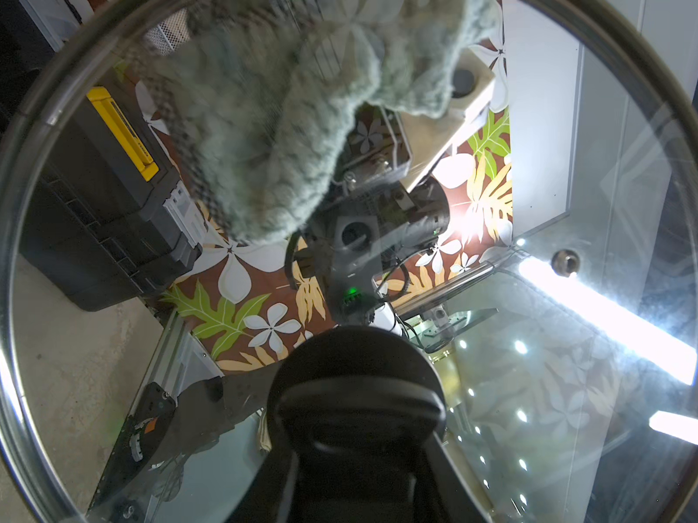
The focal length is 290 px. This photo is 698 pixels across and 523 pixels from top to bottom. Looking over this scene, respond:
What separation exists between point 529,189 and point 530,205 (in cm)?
5.2

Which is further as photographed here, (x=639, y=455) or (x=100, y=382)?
(x=100, y=382)

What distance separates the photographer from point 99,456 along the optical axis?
0.409 m

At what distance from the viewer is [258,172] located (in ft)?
0.363

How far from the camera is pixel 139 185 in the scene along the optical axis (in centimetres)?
42.7

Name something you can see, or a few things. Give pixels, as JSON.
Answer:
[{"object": "cloth", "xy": [289, 113]}]

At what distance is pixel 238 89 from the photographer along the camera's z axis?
0.342 ft

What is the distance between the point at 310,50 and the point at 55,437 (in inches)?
20.02

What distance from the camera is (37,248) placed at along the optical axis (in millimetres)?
415

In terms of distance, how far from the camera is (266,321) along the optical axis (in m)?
0.781

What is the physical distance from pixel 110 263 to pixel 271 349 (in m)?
0.458

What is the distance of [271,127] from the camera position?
107 mm

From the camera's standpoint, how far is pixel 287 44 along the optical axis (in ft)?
0.322

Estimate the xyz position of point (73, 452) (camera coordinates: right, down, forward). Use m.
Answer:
(-0.341, 0.222, 0.380)

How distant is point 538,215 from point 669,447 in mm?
942

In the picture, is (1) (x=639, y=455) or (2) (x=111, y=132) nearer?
(1) (x=639, y=455)

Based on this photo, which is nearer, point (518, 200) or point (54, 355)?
point (54, 355)

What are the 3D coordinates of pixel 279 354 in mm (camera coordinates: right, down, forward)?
(-191, 242, 829)
